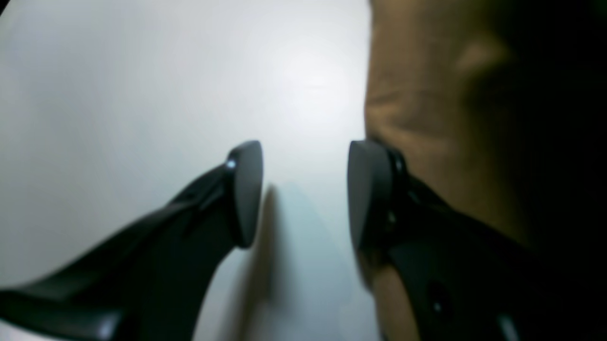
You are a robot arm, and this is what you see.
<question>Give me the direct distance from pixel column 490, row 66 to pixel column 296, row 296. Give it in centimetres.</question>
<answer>roughly 14 centimetres</answer>
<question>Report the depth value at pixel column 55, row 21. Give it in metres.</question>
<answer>roughly 0.21 metres</answer>
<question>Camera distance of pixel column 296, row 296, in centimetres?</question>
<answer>roughly 12 centimetres</answer>
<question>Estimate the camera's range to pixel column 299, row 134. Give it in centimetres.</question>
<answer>roughly 14 centimetres</answer>
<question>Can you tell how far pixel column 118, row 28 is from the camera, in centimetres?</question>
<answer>roughly 19 centimetres</answer>
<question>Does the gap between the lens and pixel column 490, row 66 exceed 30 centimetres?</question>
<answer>no</answer>
